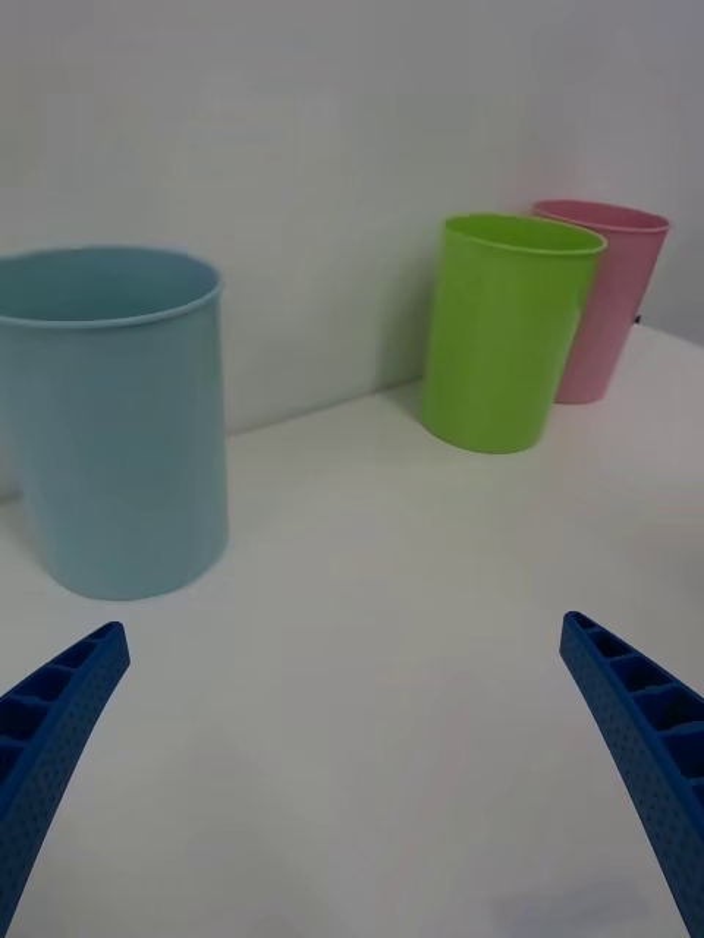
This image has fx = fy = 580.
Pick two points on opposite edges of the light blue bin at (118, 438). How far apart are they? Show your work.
True span ≈ 26.5 cm
Edge pixels: (107, 247), (118, 600)
Span in pixels = √((118 − 107)² + (600 − 247)²) = 353 px
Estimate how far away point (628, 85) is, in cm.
70.8
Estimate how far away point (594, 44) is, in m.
0.645
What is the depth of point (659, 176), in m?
0.839
